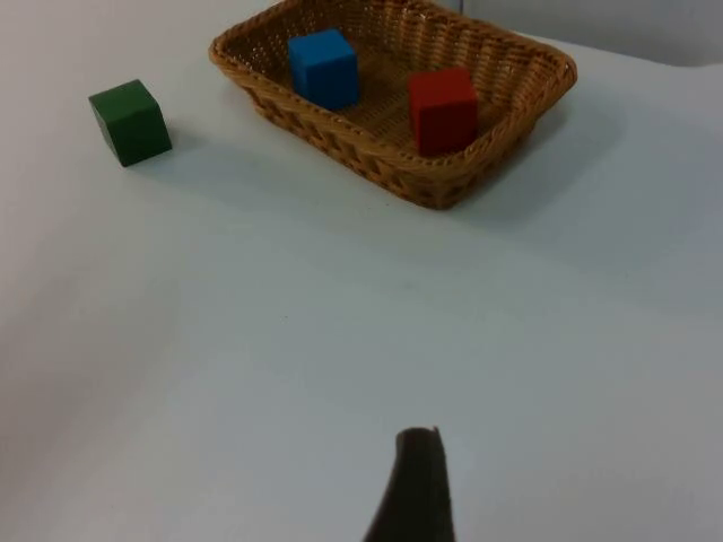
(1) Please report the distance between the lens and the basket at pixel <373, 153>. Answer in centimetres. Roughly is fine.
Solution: 52 centimetres
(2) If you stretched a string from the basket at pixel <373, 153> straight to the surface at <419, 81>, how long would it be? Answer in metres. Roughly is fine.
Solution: 0.10 metres
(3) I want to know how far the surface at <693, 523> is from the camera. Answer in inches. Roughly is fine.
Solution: 15 inches
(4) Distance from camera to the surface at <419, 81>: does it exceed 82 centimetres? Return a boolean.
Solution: False
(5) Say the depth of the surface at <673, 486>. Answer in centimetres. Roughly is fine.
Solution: 40 centimetres
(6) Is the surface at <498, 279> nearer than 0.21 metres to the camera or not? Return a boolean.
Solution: False
